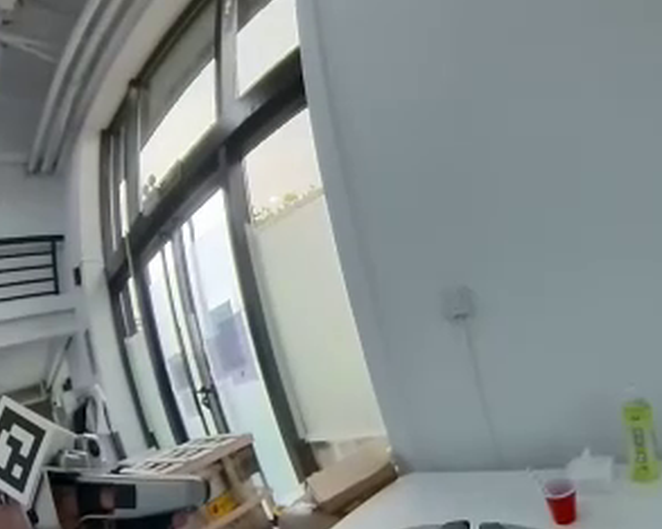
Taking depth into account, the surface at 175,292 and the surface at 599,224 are 274.7 centimeters apart.
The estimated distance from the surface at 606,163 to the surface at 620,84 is 23.0 centimeters.
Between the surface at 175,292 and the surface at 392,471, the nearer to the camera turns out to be the surface at 392,471.
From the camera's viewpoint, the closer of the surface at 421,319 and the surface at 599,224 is the surface at 599,224.
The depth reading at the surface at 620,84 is 66.0 centimeters.
